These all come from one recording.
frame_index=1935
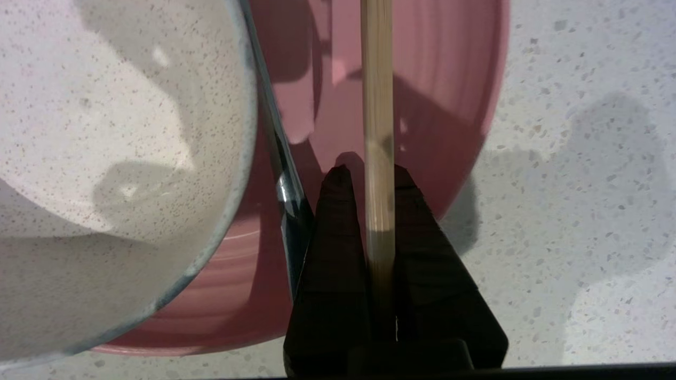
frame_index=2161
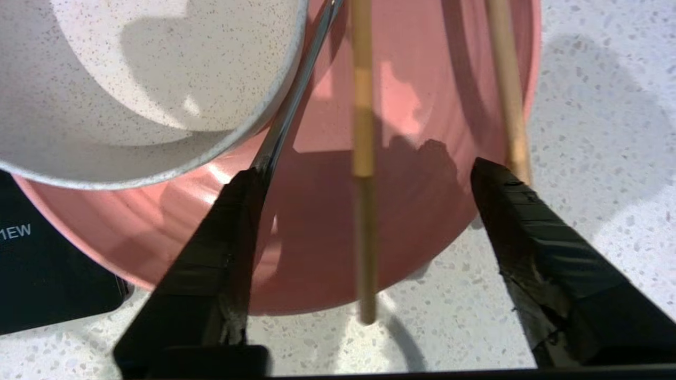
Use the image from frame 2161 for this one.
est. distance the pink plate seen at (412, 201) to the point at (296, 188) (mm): 51
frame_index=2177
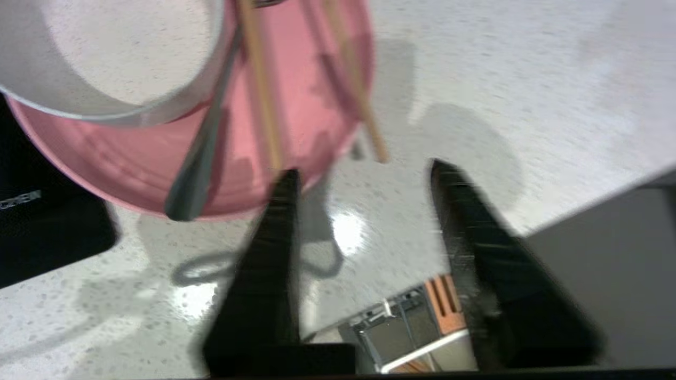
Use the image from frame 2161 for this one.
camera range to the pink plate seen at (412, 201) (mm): 150
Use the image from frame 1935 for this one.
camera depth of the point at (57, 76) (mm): 111
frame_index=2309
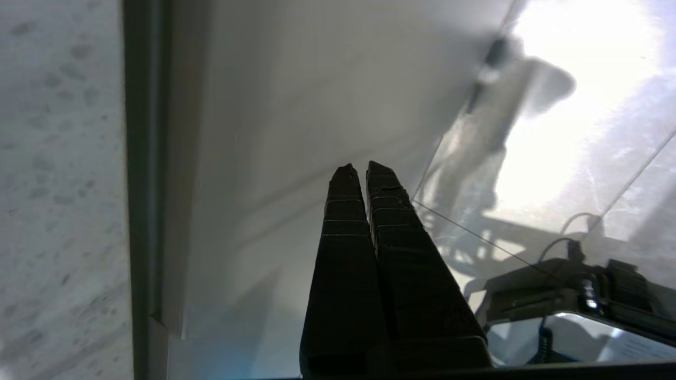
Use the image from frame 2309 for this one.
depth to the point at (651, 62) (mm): 625
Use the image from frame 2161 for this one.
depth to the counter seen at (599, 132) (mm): 149
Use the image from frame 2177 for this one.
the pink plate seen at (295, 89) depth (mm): 217
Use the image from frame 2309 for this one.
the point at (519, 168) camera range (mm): 779
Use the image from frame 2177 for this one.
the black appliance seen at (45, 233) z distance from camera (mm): 193
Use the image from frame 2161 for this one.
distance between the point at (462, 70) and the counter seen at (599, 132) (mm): 67
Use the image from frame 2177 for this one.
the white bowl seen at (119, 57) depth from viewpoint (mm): 201
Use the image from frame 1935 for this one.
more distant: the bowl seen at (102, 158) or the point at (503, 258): point at (503, 258)
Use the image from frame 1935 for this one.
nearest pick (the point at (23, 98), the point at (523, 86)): point at (23, 98)
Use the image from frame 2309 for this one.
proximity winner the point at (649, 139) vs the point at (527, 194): point at (649, 139)
